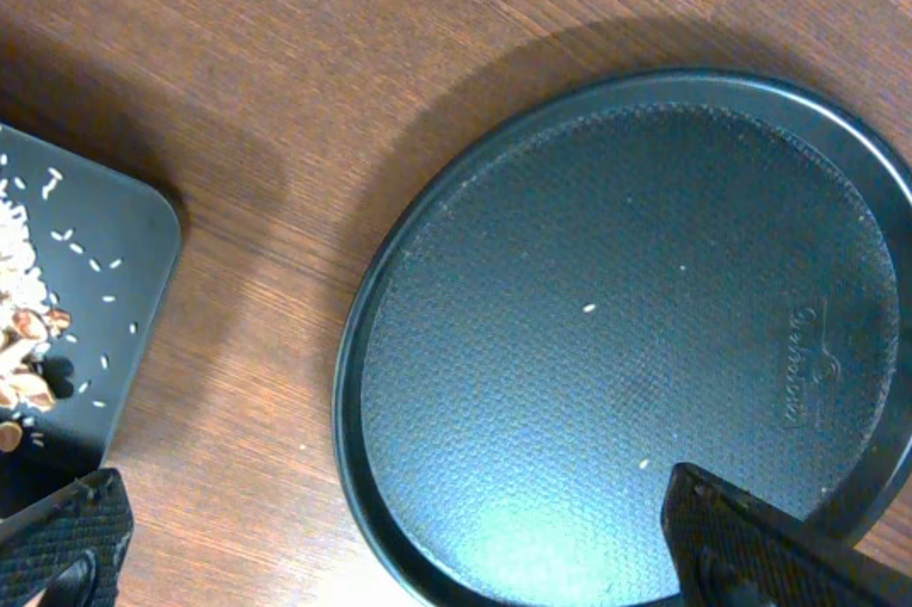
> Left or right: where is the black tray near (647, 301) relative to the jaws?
right
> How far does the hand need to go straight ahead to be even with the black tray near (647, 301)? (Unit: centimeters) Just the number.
21.8
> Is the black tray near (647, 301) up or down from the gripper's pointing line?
down
